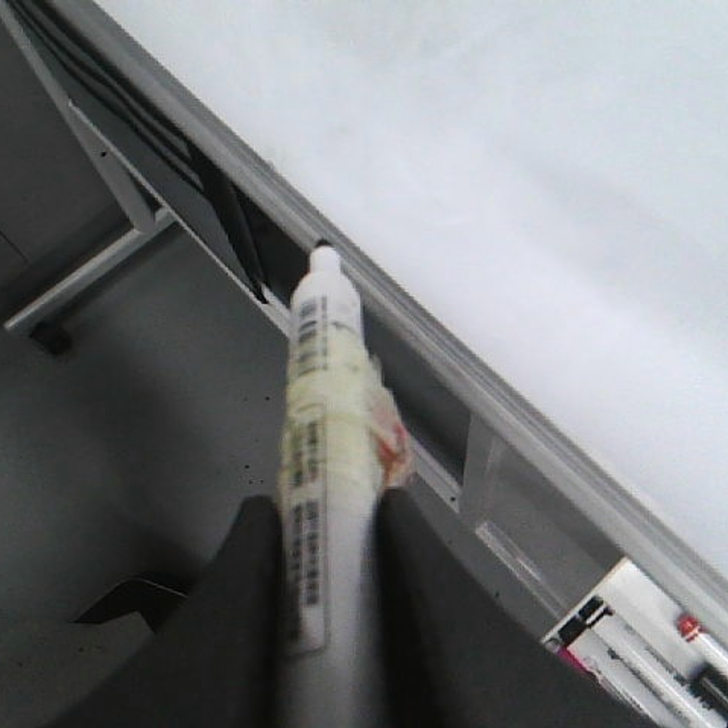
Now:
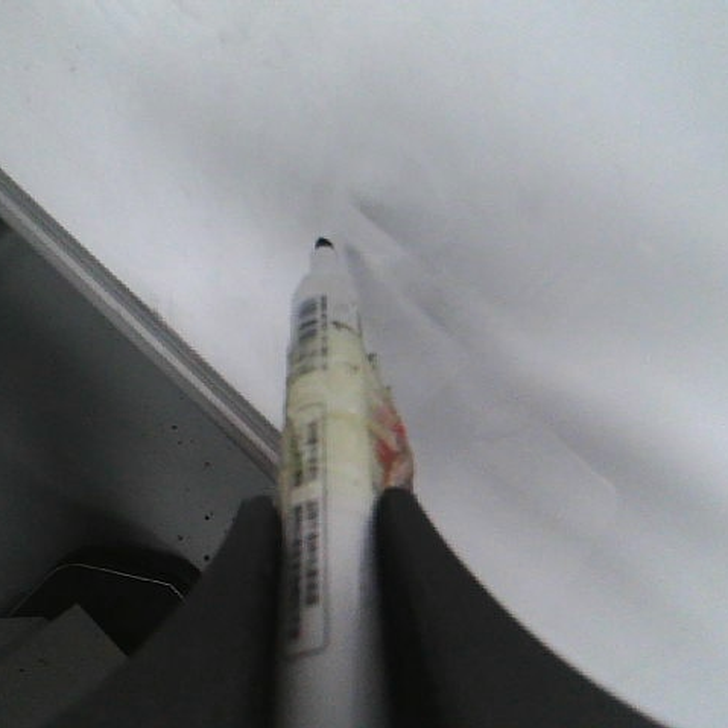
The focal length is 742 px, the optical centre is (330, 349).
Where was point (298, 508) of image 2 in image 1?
on the gripper
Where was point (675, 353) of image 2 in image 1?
[655, 50]
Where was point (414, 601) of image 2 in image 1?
on the gripper
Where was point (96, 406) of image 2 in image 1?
[177, 441]
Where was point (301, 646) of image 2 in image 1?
moved
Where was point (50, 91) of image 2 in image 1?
out of view
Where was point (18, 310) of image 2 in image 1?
[121, 349]
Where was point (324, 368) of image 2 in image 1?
moved
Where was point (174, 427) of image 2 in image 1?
[246, 467]
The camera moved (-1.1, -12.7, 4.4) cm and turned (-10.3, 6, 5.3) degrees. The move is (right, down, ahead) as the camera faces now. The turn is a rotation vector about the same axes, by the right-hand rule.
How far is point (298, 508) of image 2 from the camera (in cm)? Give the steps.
In image 1: it moves with the camera, so can't triangulate
Depth ≈ 10.8 cm
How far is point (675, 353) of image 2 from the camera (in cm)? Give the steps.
In image 1: (655, 50)
Lens distortion: small
Without the rotation = (655, 50) rotated by (10.3, -6, -5.3) degrees = (556, -131)
Disparity in y = -131 − 353 = -484 px
Pixels from centre = -131 − 349 = -480 px
Depth = (focal length × move down − pixels from centre × move ahead) ÷ disparity = (742 × (-12.7) − (-480) × 4.4) ÷ (-484) = (-9423.4 − (-2112)) ÷ (-484) = -7311.4 ÷ (-484) = 15.1 cm
